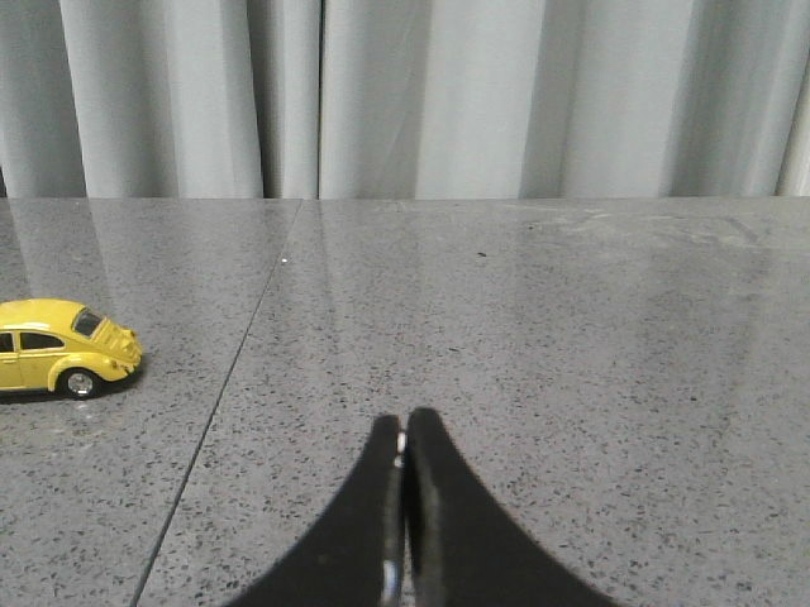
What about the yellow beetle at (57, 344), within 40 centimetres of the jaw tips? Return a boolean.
true
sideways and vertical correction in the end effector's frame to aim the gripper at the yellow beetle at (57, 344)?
left by 17.0 centimetres / down by 6.1 centimetres
